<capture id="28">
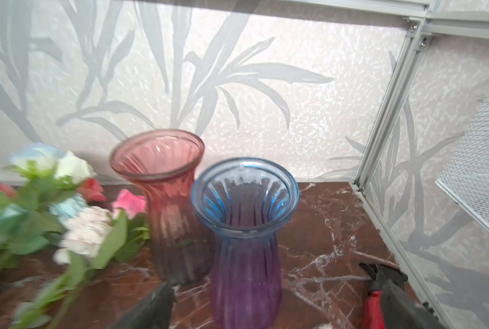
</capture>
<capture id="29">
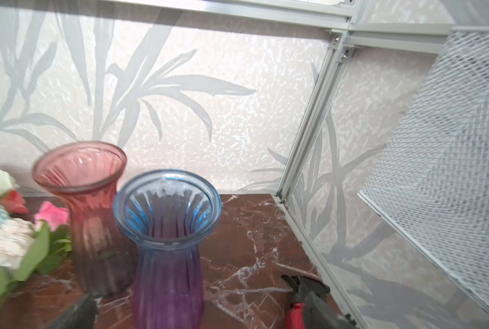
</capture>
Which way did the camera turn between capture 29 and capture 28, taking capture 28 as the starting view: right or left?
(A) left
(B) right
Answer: B
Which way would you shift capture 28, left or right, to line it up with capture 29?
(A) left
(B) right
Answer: A
